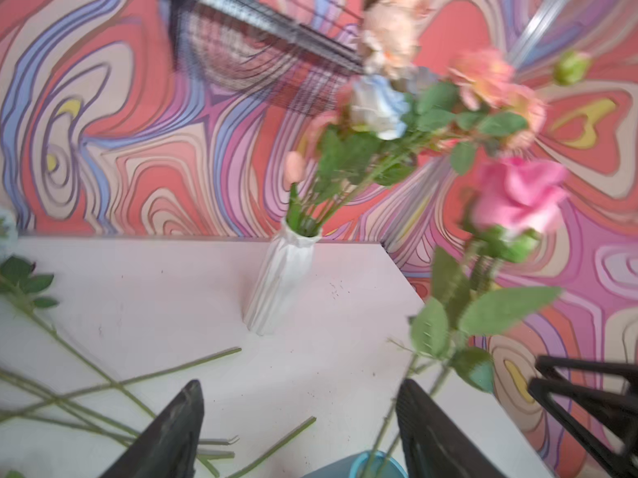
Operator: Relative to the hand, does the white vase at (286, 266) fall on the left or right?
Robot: Left.
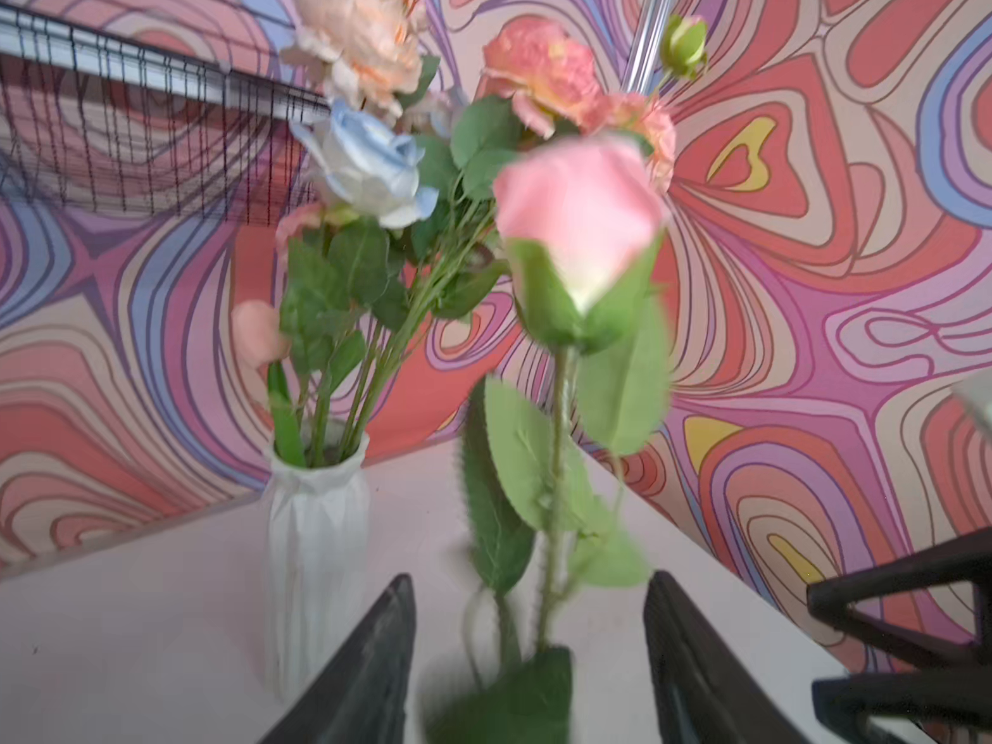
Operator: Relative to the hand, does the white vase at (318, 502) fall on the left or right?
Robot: Left.
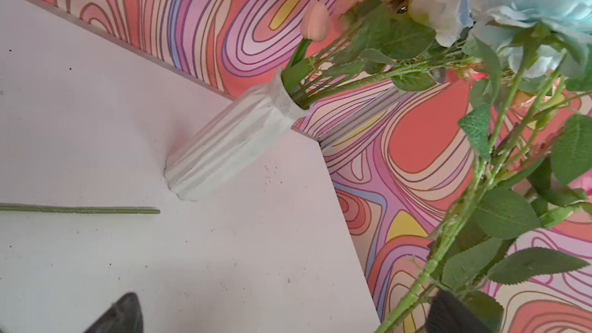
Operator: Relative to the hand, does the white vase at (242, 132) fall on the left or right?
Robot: Left.
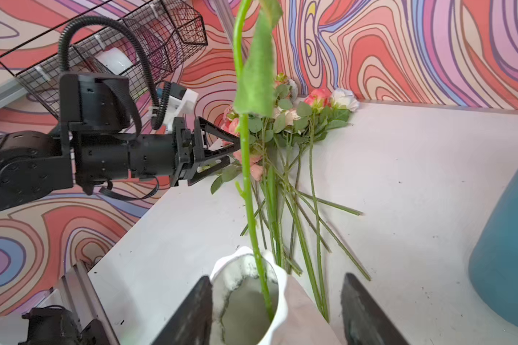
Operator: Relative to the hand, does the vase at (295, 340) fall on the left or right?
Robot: Right.
